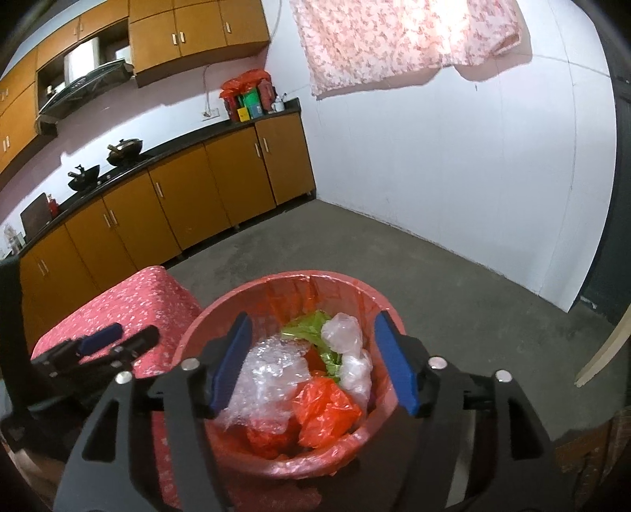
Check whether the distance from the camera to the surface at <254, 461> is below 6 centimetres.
No

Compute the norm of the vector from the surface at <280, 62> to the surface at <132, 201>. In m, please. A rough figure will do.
1.51

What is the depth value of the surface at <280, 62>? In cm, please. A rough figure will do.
144

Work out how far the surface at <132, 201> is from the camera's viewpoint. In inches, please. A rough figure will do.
48

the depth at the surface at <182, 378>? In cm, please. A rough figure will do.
6

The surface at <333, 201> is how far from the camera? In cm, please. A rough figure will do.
183

